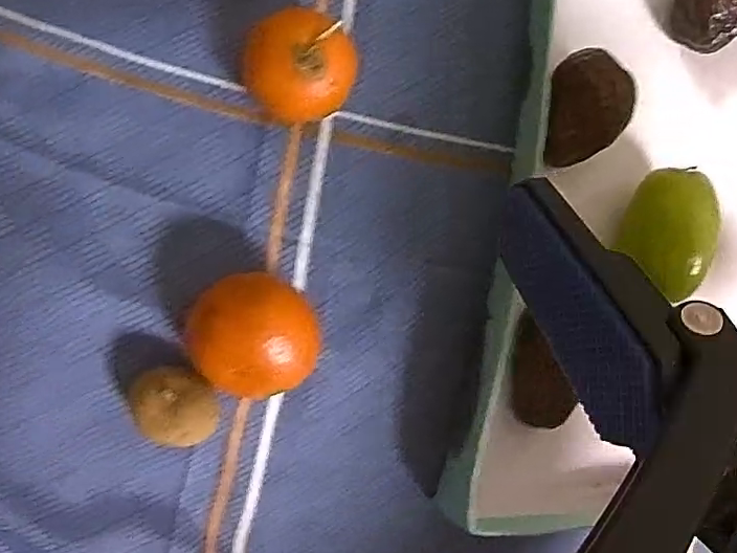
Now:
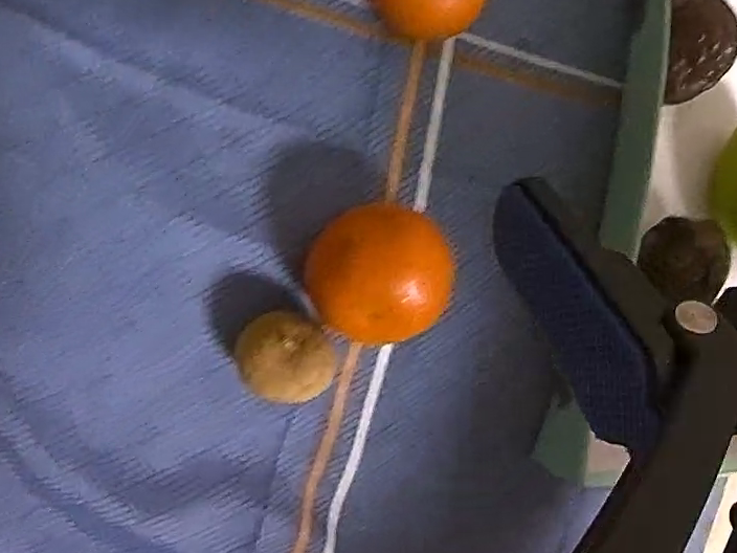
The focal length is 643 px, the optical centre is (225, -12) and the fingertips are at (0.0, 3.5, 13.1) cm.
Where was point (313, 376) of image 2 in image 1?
[191, 424]
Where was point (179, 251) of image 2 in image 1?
[79, 314]
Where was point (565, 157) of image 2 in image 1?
[452, 222]
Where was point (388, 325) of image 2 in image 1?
[252, 381]
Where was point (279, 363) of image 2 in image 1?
[160, 412]
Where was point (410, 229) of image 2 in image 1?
[270, 297]
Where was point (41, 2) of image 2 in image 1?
out of view
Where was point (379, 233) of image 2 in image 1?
[240, 301]
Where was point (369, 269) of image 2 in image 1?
[232, 332]
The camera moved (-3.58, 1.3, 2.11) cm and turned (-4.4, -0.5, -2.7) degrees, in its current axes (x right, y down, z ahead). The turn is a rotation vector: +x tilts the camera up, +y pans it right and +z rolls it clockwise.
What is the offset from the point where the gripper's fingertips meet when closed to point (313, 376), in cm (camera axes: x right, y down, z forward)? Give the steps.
Same point in image 1: (191, 424)
Lens distortion: too large to triangulate
Depth ~ 14.2 cm
Right of the camera ~ 2.3 cm
Down from the camera ~ 9.9 cm
Offset = (right, down, depth) - fingertips = (2.3, 9.9, 14.2) - (0.0, 3.5, 13.1) = (2.3, 6.4, 1.1) cm
Would closing now pinch that exact spot? no
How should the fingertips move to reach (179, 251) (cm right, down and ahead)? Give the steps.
Same point in image 1: (79, 314)
Lens distortion: too large to triangulate
Depth ~ 16.6 cm
Right of the camera ~ -1.3 cm
Down from the camera ~ 7.2 cm
Offset = (right, down, depth) - fingertips = (-1.3, 7.2, 16.6) - (0.0, 3.5, 13.1) = (-1.3, 3.7, 3.5) cm
Would closing now pinch that exact spot? no
